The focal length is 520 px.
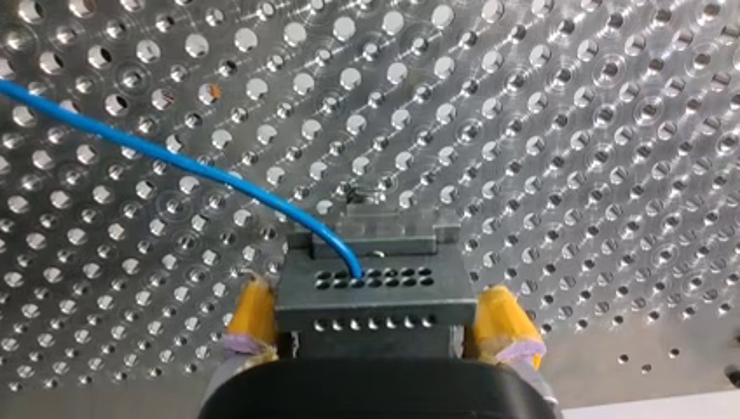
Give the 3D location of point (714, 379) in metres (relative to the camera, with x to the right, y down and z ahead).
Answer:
(0.209, 0.095, 0.321)

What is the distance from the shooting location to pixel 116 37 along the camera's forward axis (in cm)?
21.2

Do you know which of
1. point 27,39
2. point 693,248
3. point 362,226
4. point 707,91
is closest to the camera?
point 362,226

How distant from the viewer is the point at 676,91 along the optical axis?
0.232m

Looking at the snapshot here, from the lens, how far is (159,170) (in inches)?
9.50

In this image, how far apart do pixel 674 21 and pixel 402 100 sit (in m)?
0.116

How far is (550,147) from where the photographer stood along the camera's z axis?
24.2 cm

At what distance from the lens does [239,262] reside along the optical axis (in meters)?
0.266

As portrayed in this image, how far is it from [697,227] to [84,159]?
29.6 centimetres

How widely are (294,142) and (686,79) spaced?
6.86 inches

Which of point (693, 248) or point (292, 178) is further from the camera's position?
point (693, 248)

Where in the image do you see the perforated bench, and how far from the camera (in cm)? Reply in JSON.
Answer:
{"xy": [566, 131], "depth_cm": 23.9}

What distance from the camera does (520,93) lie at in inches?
9.04

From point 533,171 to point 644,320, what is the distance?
11.9 cm

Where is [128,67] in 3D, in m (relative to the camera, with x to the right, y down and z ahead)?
(-0.101, -0.065, 0.218)

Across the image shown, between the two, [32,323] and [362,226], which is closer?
[362,226]

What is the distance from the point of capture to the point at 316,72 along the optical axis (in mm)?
222

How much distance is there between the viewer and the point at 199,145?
23.5 centimetres
